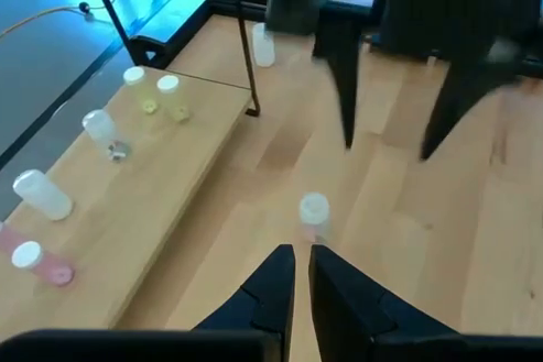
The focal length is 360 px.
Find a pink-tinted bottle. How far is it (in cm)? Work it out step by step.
Position in the image: (32, 259)
Opposite edges: (15, 249), (73, 276)
Size in pixels = sqrt((73 - 15)^2 + (276 - 249)^2) = 64 px
Physical size ≈ 6.3 cm
Depth = focal length * physical size / size in pixels = 360 * 6.3 / 64 = 35.4 cm
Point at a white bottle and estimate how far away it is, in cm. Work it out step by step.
Position in the image: (35, 187)
Opposite edges: (20, 174), (65, 217)
Size in pixels = sqrt((65 - 20)^2 + (217 - 174)^2) = 62 px
Physical size ≈ 6.6 cm
Depth = focal length * physical size / size in pixels = 360 * 6.6 / 62 = 38.3 cm
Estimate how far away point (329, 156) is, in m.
0.490
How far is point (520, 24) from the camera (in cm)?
18.8
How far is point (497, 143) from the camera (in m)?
0.478
